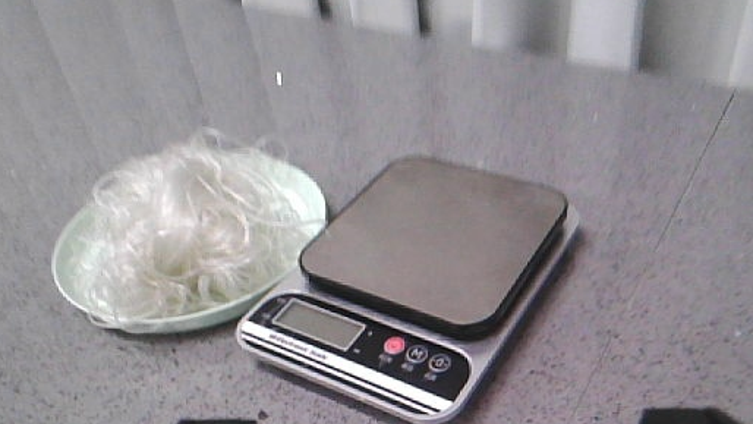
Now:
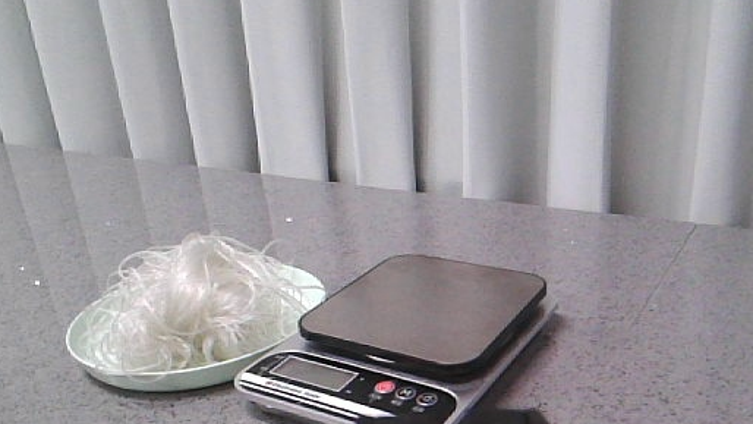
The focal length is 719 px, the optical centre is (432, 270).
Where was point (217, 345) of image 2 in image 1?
[214, 284]
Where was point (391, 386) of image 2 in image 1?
[402, 344]
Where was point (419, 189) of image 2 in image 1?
[423, 30]
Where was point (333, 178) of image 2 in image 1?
[324, 8]
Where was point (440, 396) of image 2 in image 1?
[453, 359]
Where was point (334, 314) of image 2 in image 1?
[337, 248]
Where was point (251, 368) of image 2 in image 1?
[252, 316]
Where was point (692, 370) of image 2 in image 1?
[719, 308]
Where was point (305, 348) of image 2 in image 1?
[308, 288]
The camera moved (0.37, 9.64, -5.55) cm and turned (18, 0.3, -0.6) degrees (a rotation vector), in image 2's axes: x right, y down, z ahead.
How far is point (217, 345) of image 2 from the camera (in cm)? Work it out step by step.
In image 1: (214, 284)
Lens distortion: small
With the camera's turn undone = (214, 284) rotated by (-18, -0.3, 0.6) degrees = (196, 517)
Parallax in y = 517 - 345 = 172 px
Pixels from centre = 517 - 270 = 247 px
Depth = (focal length · move down - pixels from centre · move ahead) / parallax = (719 · 9.64 - 247 · (-5.55)) / 172 = (6931.16 - (-1370.85)) / 172 = 8302.01 / 172 = 48.3 cm
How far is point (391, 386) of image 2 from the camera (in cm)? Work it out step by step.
In image 1: (402, 344)
Lens distortion: small
With the camera's turn undone = (402, 344) rotated by (-18, -0.3, 0.6) degrees = (393, 588)
Parallax in y = 588 - 386 = 202 px
Pixels from centre = 588 - 270 = 318 px
Depth = (focal length · move down - pixels from centre · move ahead) / parallax = (719 · 9.64 - 318 · (-5.55)) / 202 = (6931.16 - (-1764.9)) / 202 = 8696.06 / 202 = 43.0 cm
